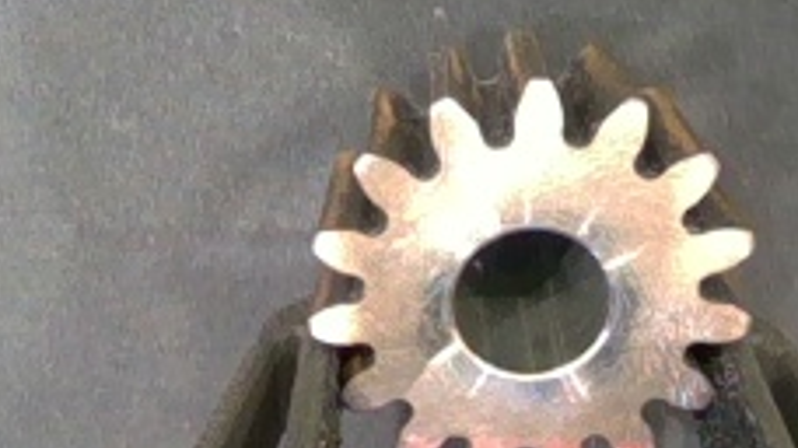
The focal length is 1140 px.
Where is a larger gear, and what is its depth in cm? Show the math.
Position in the image: (540, 187)
Edge pixels: (346, 276), (703, 291)
Span in pixels = √((703 − 346)² + (291 − 276)²) = 357 px
Actual span ≈ 3.6 cm
Depth = focal length × actual span / span in pixels = 1140 × 3.6 / 357 = 11.5 cm
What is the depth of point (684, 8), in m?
0.126
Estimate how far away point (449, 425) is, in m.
0.122
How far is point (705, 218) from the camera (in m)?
0.116
